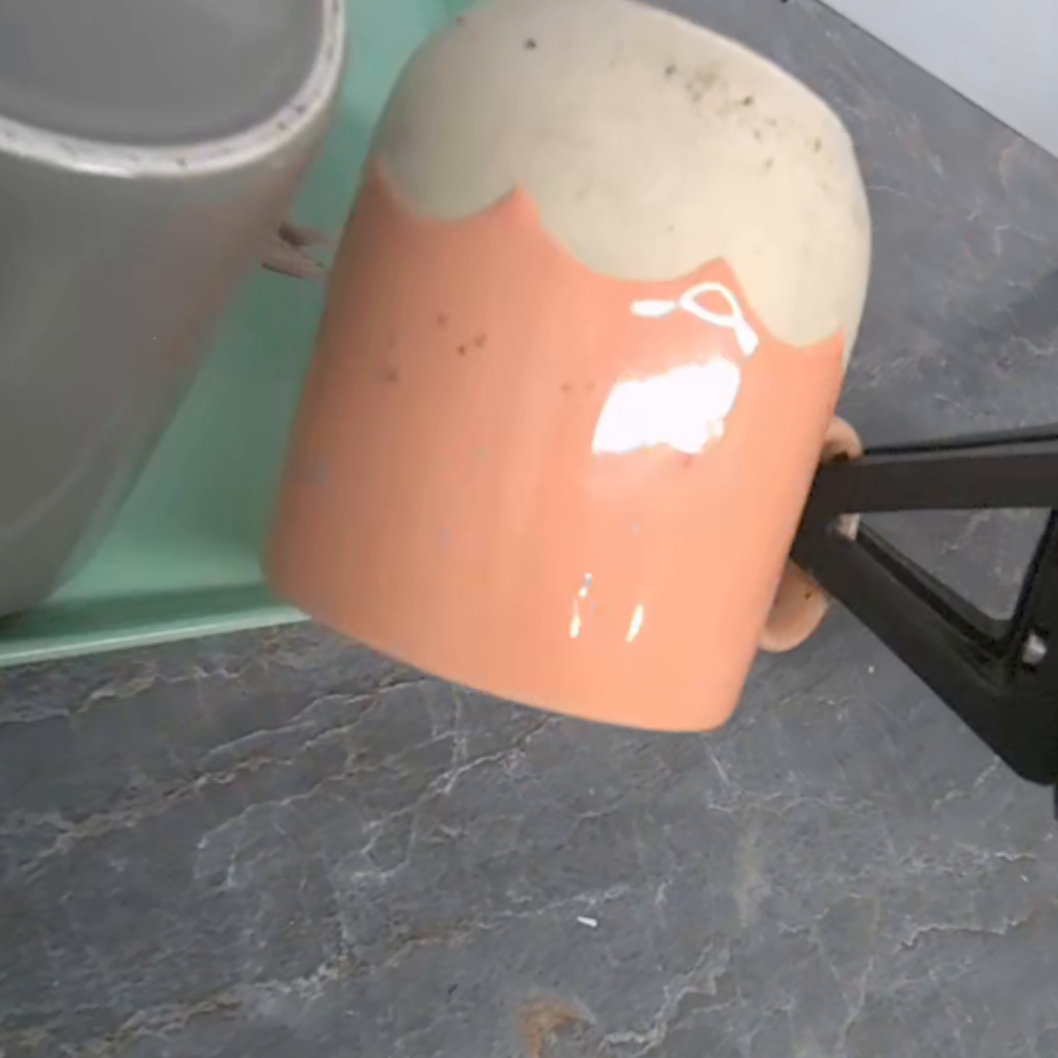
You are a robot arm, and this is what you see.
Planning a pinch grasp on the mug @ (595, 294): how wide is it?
around 88 mm

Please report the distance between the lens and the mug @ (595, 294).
around 162 mm

